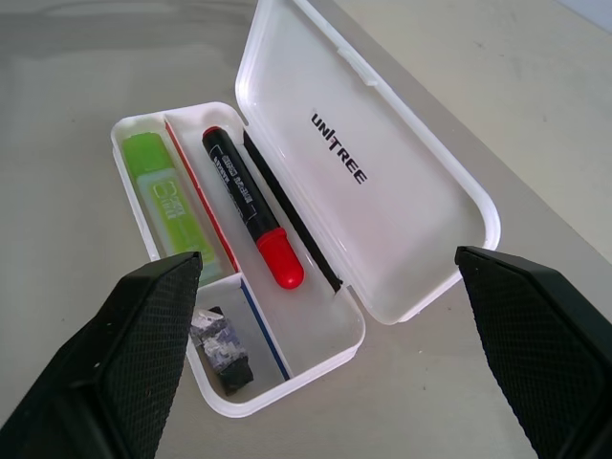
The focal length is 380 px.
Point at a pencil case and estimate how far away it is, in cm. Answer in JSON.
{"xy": [382, 182], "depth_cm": 19.2}
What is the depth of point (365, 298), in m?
0.211
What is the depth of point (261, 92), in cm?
26.5
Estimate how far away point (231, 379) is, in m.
0.182
